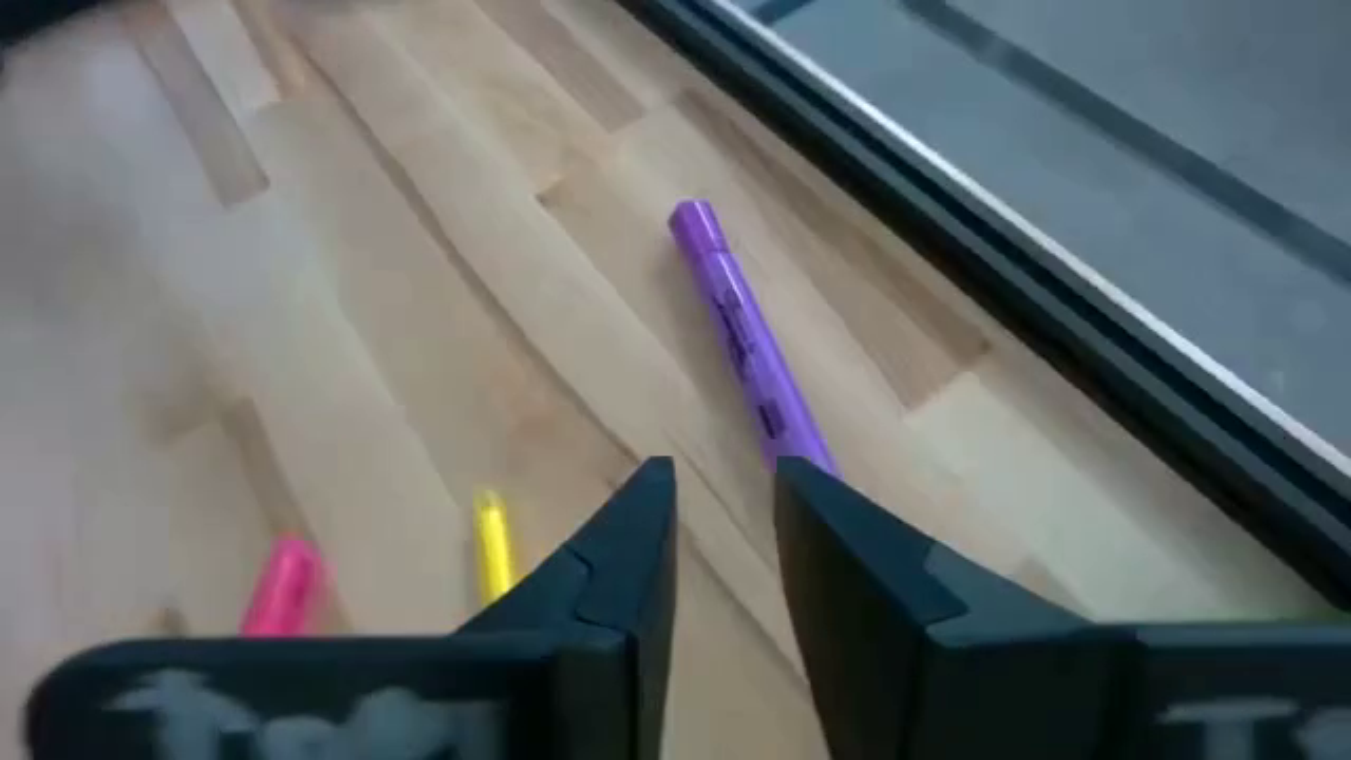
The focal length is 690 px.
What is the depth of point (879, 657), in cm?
6.9
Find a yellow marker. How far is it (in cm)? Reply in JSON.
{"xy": [490, 509], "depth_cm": 21.4}
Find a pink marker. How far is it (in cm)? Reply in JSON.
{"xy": [288, 590], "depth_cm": 21.1}
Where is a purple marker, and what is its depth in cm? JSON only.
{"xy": [790, 435], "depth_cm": 20.6}
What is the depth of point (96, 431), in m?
0.249
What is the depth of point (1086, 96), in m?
1.383
